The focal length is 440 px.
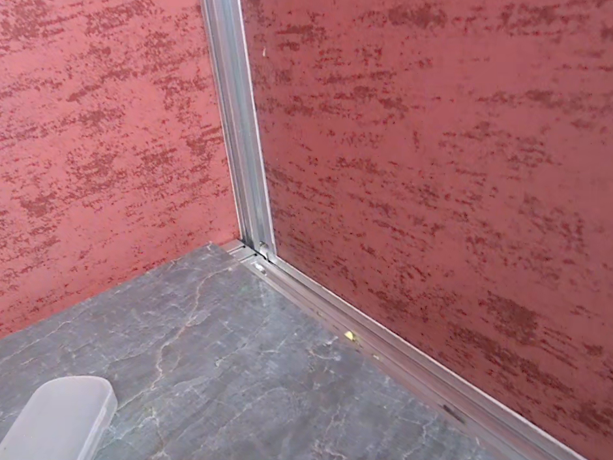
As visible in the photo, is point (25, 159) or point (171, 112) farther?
point (171, 112)

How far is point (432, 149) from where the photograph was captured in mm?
361

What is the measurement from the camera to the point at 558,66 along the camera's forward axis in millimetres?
280

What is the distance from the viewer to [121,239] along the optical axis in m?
0.502

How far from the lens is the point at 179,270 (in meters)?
0.507

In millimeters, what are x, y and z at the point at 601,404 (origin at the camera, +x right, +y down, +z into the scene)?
(186, 108, 320)

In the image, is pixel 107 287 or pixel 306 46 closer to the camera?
pixel 306 46

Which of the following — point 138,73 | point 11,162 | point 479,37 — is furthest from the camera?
point 138,73

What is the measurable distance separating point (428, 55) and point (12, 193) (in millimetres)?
396

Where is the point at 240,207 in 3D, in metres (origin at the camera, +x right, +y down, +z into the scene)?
(-0.092, -0.027, 0.591)

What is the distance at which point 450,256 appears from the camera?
1.244ft

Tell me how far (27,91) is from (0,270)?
178 mm

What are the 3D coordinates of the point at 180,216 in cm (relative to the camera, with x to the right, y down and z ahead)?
(-16.2, -1.6, 54.5)

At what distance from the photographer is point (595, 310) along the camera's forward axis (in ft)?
0.999

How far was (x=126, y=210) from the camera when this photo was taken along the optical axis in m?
0.496

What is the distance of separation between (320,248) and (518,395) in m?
0.237

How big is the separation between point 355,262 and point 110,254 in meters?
0.286

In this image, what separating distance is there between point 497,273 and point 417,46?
161 millimetres

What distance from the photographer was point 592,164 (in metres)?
0.282

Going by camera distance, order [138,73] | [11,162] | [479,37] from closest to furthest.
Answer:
[479,37], [11,162], [138,73]

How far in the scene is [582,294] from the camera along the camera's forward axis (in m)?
0.308

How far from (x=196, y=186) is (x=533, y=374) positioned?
39.2 cm
